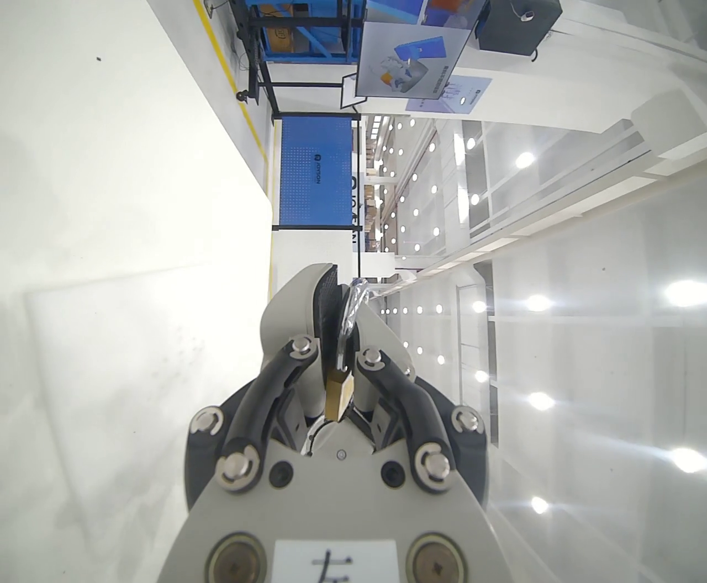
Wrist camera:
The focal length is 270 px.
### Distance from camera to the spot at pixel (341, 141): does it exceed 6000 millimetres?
no

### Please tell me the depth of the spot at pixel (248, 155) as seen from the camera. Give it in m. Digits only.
2.432

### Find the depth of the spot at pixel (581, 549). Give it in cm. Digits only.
533.6

